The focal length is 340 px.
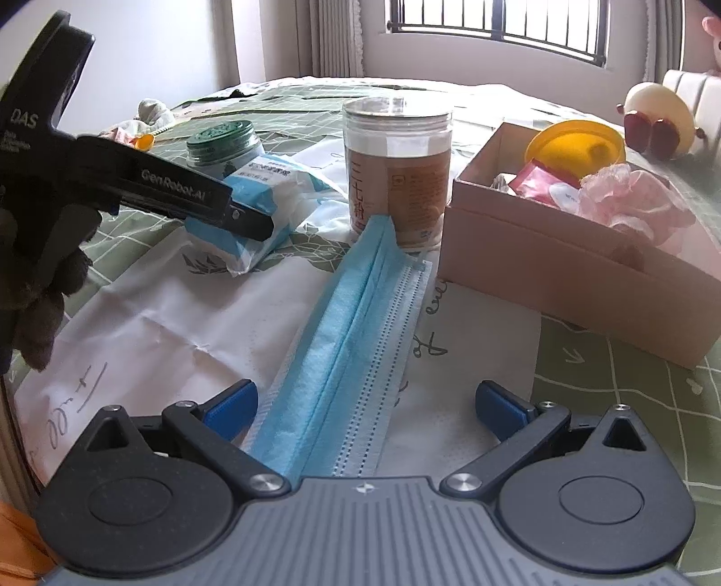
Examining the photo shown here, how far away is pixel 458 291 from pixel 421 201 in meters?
0.06

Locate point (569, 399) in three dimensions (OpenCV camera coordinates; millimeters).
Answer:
(101, 47, 141)

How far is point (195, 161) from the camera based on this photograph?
25.4 cm

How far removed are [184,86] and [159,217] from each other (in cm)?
154.6

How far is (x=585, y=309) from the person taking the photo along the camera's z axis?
0.544ft

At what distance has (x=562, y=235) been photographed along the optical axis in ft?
0.49

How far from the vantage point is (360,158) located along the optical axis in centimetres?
19.9

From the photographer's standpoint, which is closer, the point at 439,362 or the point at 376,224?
the point at 439,362

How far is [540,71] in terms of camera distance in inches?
56.20

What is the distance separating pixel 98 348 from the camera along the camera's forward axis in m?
0.17

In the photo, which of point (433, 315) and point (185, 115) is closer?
point (433, 315)

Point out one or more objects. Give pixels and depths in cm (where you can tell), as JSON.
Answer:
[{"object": "cream plush toy", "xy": [654, 113]}, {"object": "pink scrunchie", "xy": [631, 199], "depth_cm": 14.0}, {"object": "yellow lid", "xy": [572, 144], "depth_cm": 23.9}, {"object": "red packet", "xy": [541, 183], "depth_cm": 19.5}, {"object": "face mask", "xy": [356, 343], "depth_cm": 16.7}]

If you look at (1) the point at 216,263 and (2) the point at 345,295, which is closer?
(2) the point at 345,295

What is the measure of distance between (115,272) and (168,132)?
642 millimetres

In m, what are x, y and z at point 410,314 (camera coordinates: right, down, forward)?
(0.024, 0.005, 0.184)

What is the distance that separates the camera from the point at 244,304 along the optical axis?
0.640ft

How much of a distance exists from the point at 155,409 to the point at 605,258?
24.4 cm

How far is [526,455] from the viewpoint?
0.204 ft
